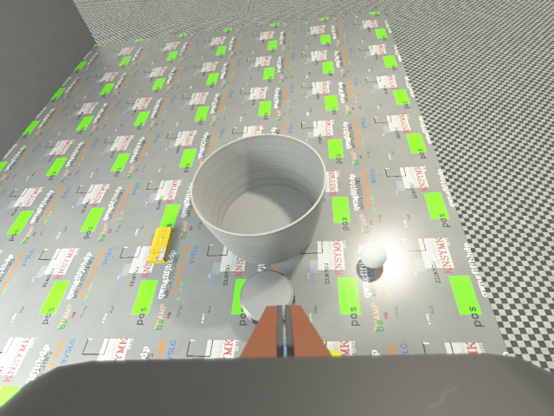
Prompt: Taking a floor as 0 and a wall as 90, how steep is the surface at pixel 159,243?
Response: roughly 0°

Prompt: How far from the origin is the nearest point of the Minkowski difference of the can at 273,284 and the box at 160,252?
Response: roughly 170 millimeters

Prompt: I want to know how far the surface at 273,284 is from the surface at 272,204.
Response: roughly 188 millimeters

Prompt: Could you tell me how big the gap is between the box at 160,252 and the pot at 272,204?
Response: roughly 93 millimeters

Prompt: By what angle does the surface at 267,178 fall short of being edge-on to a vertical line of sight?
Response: roughly 12°

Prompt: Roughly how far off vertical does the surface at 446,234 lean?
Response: roughly 90°

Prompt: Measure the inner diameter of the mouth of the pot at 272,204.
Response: roughly 219 millimeters

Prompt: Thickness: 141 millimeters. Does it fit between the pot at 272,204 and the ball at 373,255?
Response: no

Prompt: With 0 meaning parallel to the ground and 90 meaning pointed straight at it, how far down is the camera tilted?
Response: roughly 51°

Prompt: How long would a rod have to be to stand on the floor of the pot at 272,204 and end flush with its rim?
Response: roughly 119 millimeters

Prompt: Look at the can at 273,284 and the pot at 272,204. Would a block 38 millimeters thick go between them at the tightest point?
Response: no

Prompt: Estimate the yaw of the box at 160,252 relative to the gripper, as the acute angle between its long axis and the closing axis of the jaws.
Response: roughly 88°

